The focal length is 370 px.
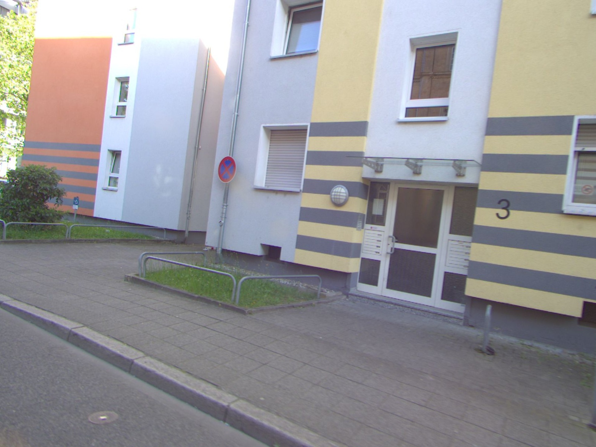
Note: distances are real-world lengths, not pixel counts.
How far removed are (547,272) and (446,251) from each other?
162 centimetres

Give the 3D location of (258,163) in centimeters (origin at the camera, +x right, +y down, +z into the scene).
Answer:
(-87, -128, 828)

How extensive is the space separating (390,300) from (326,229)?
1796 mm

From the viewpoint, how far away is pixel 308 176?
24.6 feet

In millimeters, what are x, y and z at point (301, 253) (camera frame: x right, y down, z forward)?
(76, 599, 7514)

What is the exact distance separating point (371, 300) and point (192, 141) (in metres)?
9.47

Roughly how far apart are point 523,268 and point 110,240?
1114cm

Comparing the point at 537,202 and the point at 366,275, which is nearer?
the point at 537,202

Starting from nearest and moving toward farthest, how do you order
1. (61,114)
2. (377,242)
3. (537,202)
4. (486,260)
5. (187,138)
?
(537,202) < (486,260) < (377,242) < (187,138) < (61,114)

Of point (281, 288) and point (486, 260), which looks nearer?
point (486, 260)

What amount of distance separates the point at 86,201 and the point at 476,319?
1542cm

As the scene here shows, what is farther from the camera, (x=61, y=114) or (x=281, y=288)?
(x=61, y=114)

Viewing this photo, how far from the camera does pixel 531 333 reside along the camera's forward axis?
5.32 m

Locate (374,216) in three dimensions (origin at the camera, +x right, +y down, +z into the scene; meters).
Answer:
(1.51, -0.14, 7.16)

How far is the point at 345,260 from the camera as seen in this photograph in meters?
6.95

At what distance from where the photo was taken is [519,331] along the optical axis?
5408 millimetres

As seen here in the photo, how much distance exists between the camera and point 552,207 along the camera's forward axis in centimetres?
515

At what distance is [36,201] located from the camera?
11044 mm

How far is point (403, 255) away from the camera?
6780 mm

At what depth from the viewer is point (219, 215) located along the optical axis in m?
8.84

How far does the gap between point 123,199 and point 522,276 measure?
13882 millimetres

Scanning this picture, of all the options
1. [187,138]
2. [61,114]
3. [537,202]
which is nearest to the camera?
[537,202]

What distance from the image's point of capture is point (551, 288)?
508cm
